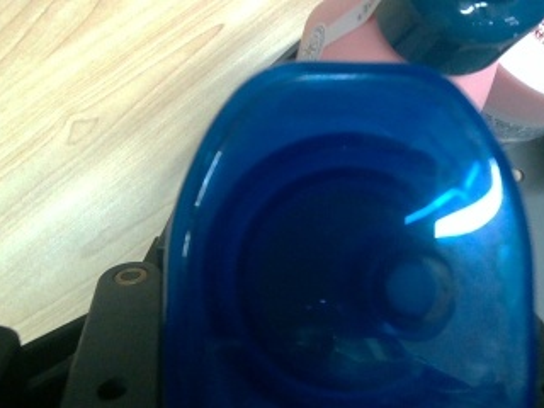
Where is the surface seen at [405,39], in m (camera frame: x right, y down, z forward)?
(0.033, -0.041, 0.094)

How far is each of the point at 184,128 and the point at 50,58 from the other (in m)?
0.089

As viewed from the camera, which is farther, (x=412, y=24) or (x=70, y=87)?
(x=70, y=87)

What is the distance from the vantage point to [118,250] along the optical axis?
19.2 cm

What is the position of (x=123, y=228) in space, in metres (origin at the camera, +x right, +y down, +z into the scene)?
(-0.080, 0.013, 0.194)

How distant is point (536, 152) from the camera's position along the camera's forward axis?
0.721 ft

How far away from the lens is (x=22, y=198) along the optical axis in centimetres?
19.1

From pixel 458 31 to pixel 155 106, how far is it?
0.163 m

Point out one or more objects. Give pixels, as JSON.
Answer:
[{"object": "blue-capped bottle", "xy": [347, 247]}]

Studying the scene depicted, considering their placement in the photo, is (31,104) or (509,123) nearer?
(509,123)

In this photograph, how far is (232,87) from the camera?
0.212 meters

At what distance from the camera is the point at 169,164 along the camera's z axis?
7.93 inches

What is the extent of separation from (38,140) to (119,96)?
51mm

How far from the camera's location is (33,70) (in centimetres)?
20.2

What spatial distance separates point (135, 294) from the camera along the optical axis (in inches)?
2.81

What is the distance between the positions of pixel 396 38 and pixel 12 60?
0.705 ft

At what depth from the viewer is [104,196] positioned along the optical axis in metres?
0.196

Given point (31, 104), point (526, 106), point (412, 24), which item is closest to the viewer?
point (412, 24)
